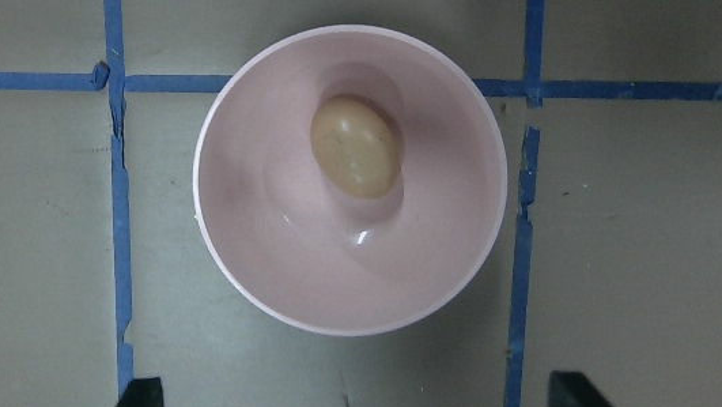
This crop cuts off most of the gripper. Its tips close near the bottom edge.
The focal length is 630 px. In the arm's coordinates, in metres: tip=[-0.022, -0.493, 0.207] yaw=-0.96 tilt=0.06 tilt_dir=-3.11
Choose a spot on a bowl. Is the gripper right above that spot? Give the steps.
Bowl: pixel (333, 262)
Going straight down, the gripper lands at: (335, 211)
Error right in the picture ≈ -0.002 m
Error up in the picture ≈ -0.027 m
Picture right, in the arm's axes = (cos(yaw), sin(yaw)) = (cos(-0.96), sin(-0.96)) = (0.574, -0.819)
Picture up, in the arm's axes = (-sin(yaw), cos(yaw)) = (0.819, 0.574)
Move = error right × picture right + error up × picture up = -0.002 × (0.574, -0.819) + (-0.027) × (0.819, 0.574) = (-0.023, -0.014) m
Goal = tip + move = (-0.022, -0.493) + (-0.023, -0.014) = (-0.045, -0.507) m
Length of the move = √((-0.023)² + (-0.014)²) = 0.027 m
Lined up (within 0.02 m)? 0.027 ≥ 0.02, so no
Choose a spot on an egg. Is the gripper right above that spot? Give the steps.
Egg: pixel (355, 143)
Going straight down, the gripper lands at: (335, 211)
Error right in the picture ≈ 0.010 m
Error up in the picture ≈ 0.043 m
Picture right, in the arm's axes = (cos(yaw), sin(yaw)) = (cos(-0.96), sin(-0.96)) = (0.574, -0.819)
Picture up, in the arm's axes = (-sin(yaw), cos(yaw)) = (0.819, 0.574)
Move = error right × picture right + error up × picture up = 0.010 × (0.574, -0.819) + 0.043 × (0.819, 0.574) = (0.041, 0.016) m
Goal = tip + move = (-0.022, -0.493) + (0.041, 0.016) = (0.019, -0.477) m
Length of the move = √(0.041² + 0.016²) = 0.044 m
Lined up (within 0.02 m)? 0.044 ≥ 0.02, so no
